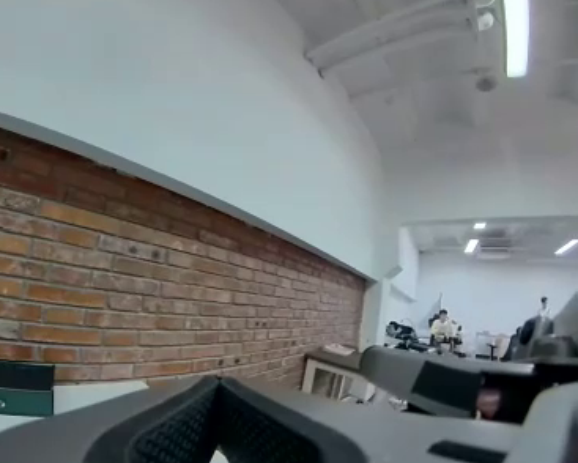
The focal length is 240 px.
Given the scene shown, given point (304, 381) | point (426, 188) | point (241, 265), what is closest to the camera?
point (241, 265)

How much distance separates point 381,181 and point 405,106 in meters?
0.98

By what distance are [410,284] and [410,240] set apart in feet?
3.50

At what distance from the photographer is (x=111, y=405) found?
5.5 cm

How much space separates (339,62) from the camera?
1.77 m

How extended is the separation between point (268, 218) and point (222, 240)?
22.0 cm

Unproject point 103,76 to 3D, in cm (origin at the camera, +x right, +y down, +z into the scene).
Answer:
(-47.6, -46.1, 47.8)

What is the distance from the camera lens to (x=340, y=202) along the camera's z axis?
182.0 cm

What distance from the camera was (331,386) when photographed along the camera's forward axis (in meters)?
1.97

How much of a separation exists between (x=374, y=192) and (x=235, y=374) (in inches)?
95.21

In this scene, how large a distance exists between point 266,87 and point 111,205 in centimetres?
96.2

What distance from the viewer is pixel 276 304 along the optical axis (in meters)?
1.29

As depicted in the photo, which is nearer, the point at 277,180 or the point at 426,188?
the point at 277,180

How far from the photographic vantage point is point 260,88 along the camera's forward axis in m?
1.10

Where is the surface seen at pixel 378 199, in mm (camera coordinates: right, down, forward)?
(1076, -389, 2936)

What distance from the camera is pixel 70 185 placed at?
1.618 feet

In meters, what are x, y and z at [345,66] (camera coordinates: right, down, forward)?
(0.510, -1.308, 1.807)

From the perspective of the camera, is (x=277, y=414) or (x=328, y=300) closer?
(x=277, y=414)

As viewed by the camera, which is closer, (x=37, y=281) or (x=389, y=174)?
(x=37, y=281)

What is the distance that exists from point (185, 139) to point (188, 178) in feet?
0.45

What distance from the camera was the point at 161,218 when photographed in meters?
0.75

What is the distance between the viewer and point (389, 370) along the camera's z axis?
0.12 meters

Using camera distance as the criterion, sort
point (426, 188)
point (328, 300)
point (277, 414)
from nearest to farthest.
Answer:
point (277, 414) < point (328, 300) < point (426, 188)
